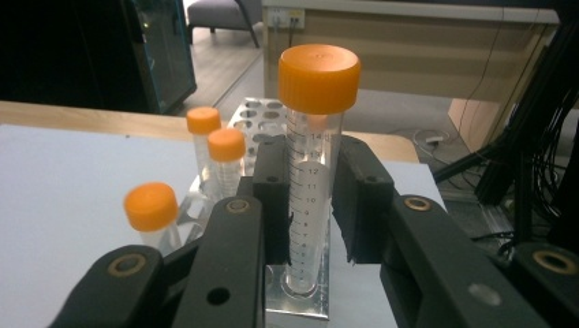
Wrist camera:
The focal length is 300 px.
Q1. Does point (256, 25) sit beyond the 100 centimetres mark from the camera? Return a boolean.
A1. True

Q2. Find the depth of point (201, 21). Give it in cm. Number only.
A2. 304.8

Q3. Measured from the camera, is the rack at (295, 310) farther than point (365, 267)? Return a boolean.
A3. False

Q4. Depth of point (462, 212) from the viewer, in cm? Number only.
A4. 126.8

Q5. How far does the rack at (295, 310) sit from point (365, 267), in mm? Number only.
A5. 122

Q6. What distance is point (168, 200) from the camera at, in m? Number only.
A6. 0.127

